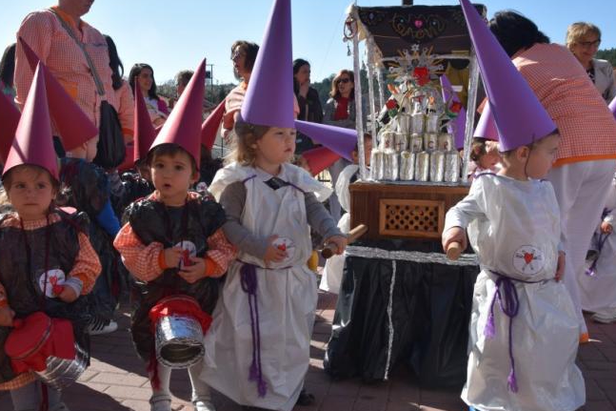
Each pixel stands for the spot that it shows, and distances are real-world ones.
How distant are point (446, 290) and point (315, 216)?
817 mm

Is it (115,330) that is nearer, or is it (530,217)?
(530,217)

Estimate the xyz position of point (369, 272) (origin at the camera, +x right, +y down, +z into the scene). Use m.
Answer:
(0.32, 0.35, 3.68)

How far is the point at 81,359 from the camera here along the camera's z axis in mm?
2953

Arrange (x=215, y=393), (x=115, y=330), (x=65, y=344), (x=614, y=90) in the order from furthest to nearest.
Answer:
(x=614, y=90), (x=115, y=330), (x=215, y=393), (x=65, y=344)

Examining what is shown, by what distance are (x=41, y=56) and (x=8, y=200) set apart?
5.46 feet

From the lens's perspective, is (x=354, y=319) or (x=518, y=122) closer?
(x=518, y=122)

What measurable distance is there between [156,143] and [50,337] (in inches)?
36.6

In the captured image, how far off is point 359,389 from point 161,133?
5.32 ft

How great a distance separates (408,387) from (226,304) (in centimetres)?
108

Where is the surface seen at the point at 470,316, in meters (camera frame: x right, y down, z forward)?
(0.80, 0.54, 3.47)

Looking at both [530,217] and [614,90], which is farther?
[614,90]

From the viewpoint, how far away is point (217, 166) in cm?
516

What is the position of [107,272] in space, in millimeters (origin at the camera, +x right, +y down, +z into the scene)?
(-1235, 410, 4276)

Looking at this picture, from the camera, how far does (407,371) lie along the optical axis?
381 centimetres

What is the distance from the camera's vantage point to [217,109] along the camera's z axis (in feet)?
14.8

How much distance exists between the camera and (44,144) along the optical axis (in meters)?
2.90

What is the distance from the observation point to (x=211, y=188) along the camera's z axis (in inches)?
130

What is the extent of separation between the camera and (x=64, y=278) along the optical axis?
2.92 metres

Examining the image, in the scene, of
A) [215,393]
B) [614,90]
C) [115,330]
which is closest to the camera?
[215,393]

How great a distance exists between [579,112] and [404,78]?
102 centimetres

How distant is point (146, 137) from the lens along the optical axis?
3566mm

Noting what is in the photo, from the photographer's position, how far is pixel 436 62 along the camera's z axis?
4252mm
